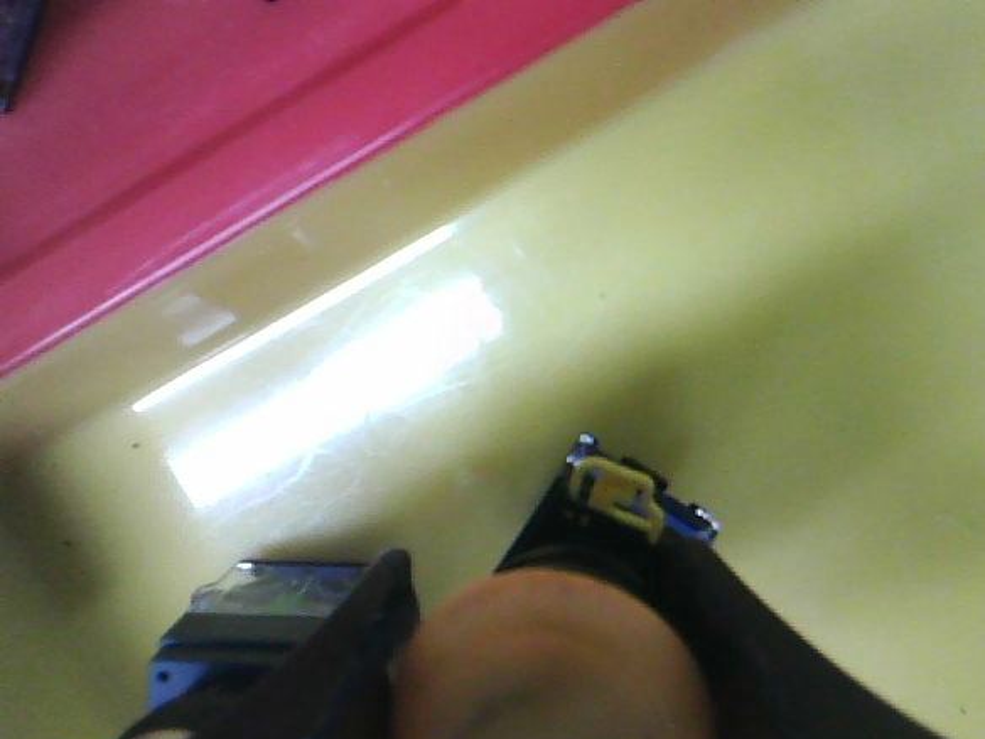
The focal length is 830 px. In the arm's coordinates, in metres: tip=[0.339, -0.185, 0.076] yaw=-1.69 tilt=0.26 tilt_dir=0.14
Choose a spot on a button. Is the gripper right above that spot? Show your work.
Button: at (557, 690)
Where the gripper would land: (555, 613)
Gap right in the picture ≈ 0.002 m
Gap up in the picture ≈ 0.006 m, ignoring height (the point only appears below the landing spot because of the viewpoint)
Picture right, in the arm's axes = (cos(yaw), sin(yaw)) = (cos(-1.69), sin(-1.69)) = (-0.119, -0.993)
Picture up, in the arm's axes = (-sin(yaw), cos(yaw)) = (0.993, -0.119)
Move = gap right × picture right + gap up × picture up = 0.002 × (-0.119, -0.993) + 0.006 × (0.993, -0.119) = (0.006, -0.003) m
Goal = tip + move = (0.339, -0.185) + (0.006, -0.003) = (0.345, -0.188) m
Distance to move = √(0.006² + (-0.003)²) = 0.007 m
Lined up (within 0.02 m)? 0.007 < 0.02, so yes
